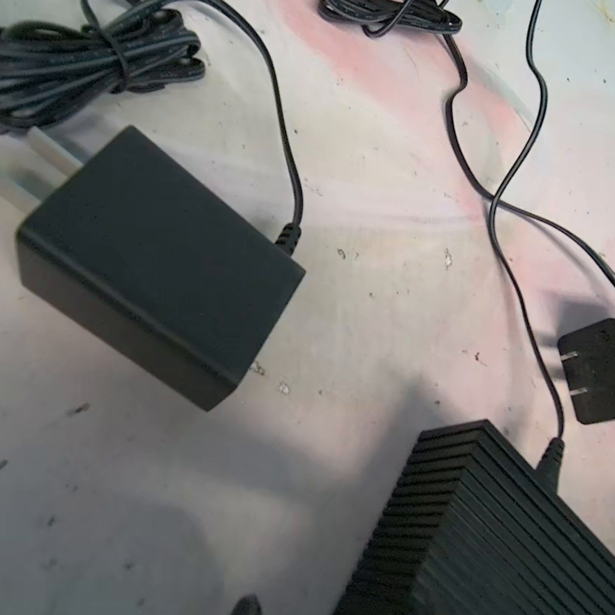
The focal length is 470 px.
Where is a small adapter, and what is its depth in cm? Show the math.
Position in the image: (146, 260)
Edge pixels: (104, 340), (208, 189)
Apparent size = sqrt((208 - 104)^2 + (340 - 189)^2) = 183 px
Real size: about 3.8 cm
Distance = focal length * real size / apparent size = 470 * 3.8 / 183 = 9.8 cm
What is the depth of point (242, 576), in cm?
11.0
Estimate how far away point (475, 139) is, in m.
0.210
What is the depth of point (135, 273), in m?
0.092
